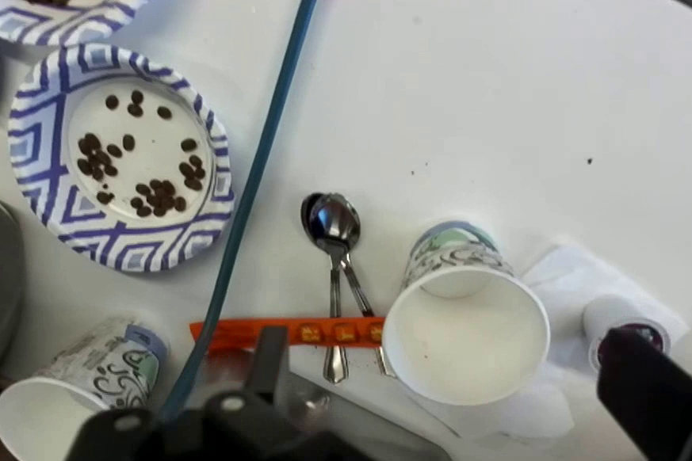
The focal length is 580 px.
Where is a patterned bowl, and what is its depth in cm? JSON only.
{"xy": [92, 74], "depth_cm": 36.8}
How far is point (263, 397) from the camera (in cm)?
12.4
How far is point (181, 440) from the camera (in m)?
0.11
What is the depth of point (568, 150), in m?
0.37
